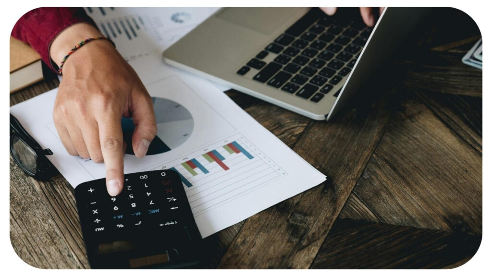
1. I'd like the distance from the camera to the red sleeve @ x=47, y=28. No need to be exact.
0.72 m
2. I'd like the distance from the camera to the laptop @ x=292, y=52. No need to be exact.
0.72 m
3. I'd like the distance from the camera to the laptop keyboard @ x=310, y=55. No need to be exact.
0.72 m
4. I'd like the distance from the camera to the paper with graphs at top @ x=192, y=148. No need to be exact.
0.64 m
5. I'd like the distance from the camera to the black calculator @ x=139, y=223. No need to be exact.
0.56 m
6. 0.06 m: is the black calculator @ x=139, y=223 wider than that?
Yep
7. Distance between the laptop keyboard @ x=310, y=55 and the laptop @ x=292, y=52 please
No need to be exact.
0.02 m
